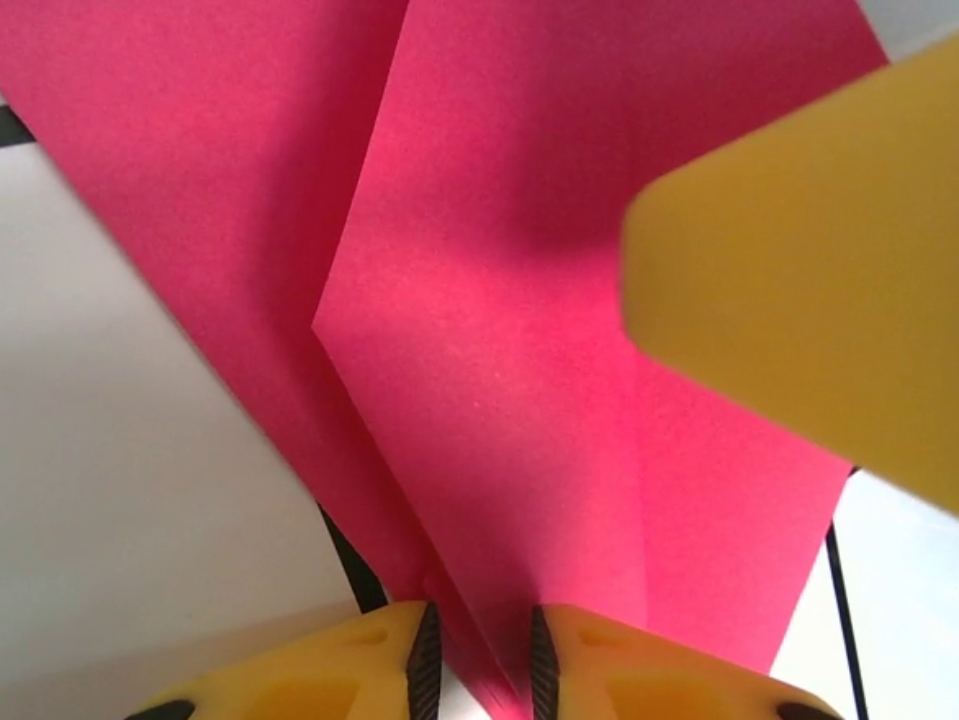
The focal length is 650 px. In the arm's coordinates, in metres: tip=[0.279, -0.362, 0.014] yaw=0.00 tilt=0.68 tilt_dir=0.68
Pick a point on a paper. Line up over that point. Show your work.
Paper: at (529, 328)
Spot straight below the gripper: (486, 632)
Error right in the picture ≈ 0.000 m
Error up in the picture ≈ 0.043 m
Picture right, in the arm's axes = (cos(yaw), sin(yaw)) = (cos(0.00), sin(0.00)) = (1.000, 0.000)
Picture up, in the arm's axes = (-sin(yaw), cos(yaw)) = (0.000, 1.000)
Move = error right × picture right + error up × picture up = 0.000 × (1.000, 0.000) + 0.043 × (0.000, 1.000) = (0.000, 0.043) m
Goal = tip + move = (0.279, -0.362) + (0.000, 0.043) = (0.279, -0.319) m
Distance to move = √(0.000² + 0.043²) = 0.043 m
Already lined up (within 0.02 m)? 0.043 ≥ 0.02, so no
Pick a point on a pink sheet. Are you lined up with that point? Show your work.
Pink sheet: at (529, 377)
Spot straight below the gripper: (486, 632)
Error right in the picture ≈ 0.001 m
Error up in the picture ≈ 0.037 m
Picture right, in the arm's axes = (cos(yaw), sin(yaw)) = (cos(0.00), sin(0.00)) = (1.000, 0.000)
Picture up, in the arm's axes = (-sin(yaw), cos(yaw)) = (0.000, 1.000)
Move = error right × picture right + error up × picture up = 0.001 × (1.000, 0.000) + 0.037 × (0.000, 1.000) = (0.001, 0.037) m
Goal = tip + move = (0.279, -0.362) + (0.001, 0.037) = (0.280, -0.325) m
Distance to move = √(0.001² + 0.037²) = 0.037 m
Lined up (within 0.02 m)? 0.037 ≥ 0.02, so no
